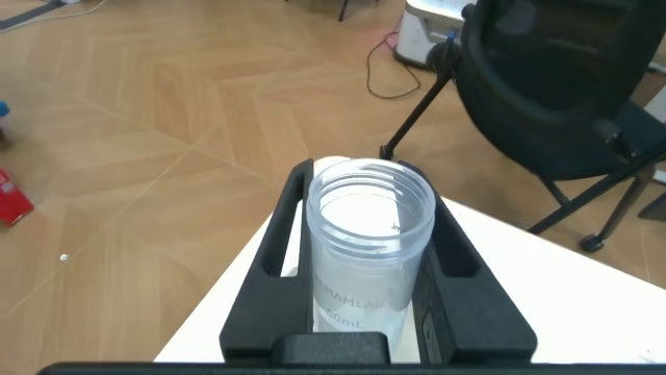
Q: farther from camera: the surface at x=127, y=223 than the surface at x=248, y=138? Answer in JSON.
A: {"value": false}
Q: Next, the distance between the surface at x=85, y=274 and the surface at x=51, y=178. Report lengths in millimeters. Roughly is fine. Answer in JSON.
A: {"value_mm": 443}
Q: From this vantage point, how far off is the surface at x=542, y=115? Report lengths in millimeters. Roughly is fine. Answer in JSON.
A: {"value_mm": 655}
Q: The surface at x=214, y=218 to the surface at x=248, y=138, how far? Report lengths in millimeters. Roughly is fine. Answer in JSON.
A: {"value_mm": 388}
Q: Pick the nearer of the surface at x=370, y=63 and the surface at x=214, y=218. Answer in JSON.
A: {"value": "surface at x=214, y=218"}
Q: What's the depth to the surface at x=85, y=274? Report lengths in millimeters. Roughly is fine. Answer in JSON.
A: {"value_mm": 955}
